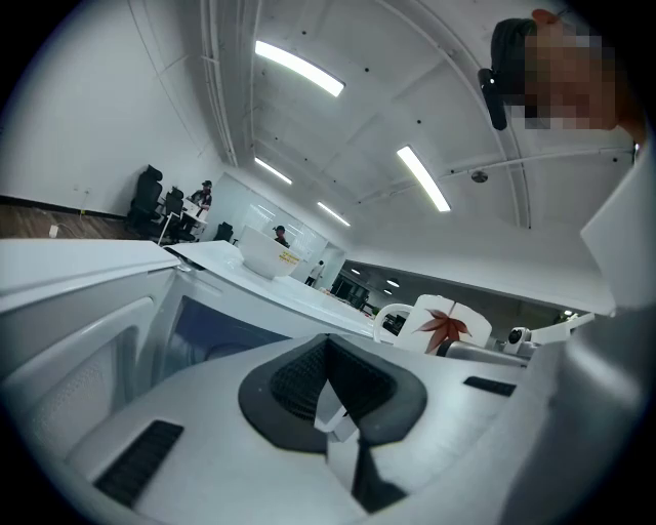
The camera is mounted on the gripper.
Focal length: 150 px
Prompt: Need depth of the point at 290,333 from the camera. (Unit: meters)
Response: 0.152 m.

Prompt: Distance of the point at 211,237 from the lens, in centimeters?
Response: 404.1 cm.

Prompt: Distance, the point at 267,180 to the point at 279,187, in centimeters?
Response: 48.4 cm.

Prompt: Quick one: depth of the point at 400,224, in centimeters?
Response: 432.6 cm.

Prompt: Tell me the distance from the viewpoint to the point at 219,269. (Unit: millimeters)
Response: 125 mm.

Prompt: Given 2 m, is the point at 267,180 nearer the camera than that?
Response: No.

